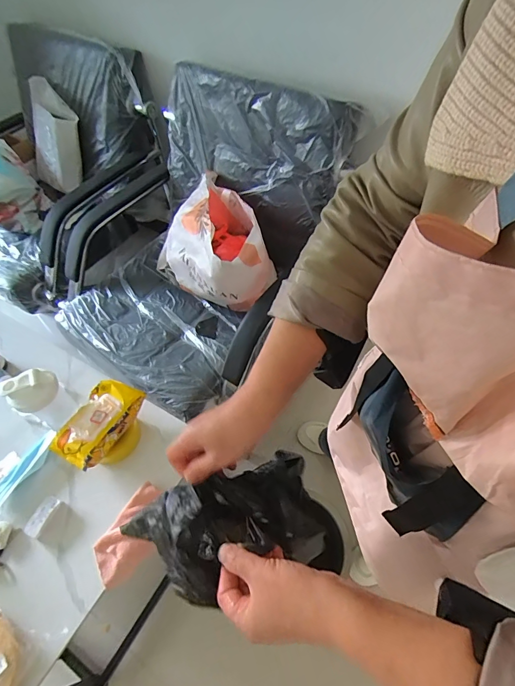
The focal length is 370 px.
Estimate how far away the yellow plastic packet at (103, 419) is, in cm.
78.3
